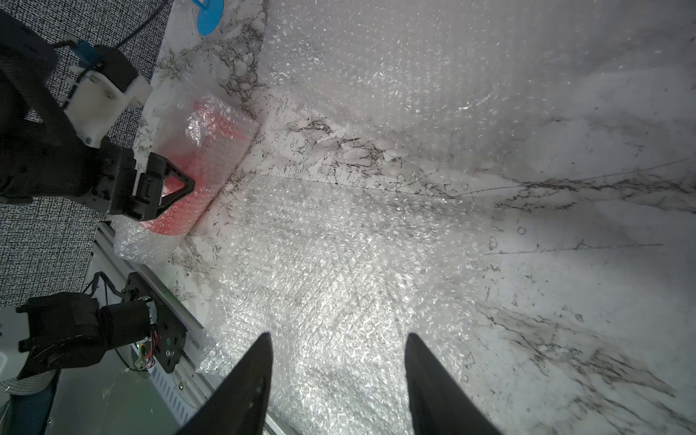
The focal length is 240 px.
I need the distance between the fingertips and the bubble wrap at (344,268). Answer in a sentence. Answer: The straight-line distance between the gripper tips and the bubble wrap at (344,268) is 17 centimetres.
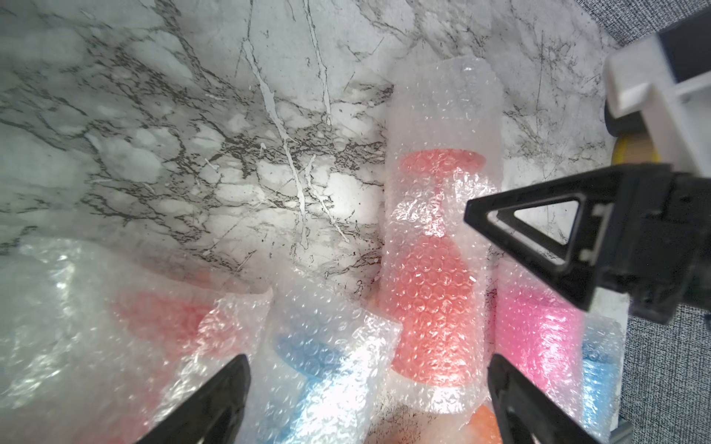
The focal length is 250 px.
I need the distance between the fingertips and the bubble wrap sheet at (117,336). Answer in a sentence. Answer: The straight-line distance between the gripper tips and the bubble wrap sheet at (117,336) is 11 centimetres.
